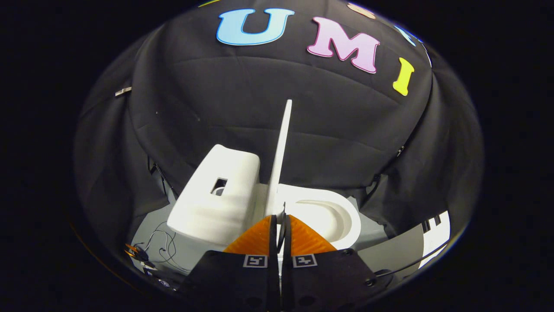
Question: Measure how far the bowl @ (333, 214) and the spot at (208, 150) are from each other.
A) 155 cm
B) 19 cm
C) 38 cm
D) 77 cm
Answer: D) 77 cm

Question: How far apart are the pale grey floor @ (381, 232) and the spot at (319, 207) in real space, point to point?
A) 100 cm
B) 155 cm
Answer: A) 100 cm

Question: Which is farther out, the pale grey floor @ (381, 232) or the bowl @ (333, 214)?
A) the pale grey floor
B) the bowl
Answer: A) the pale grey floor

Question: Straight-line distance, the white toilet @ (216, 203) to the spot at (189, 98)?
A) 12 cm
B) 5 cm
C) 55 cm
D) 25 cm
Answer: C) 55 cm

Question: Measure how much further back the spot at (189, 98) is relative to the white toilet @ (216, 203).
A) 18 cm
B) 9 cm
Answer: A) 18 cm

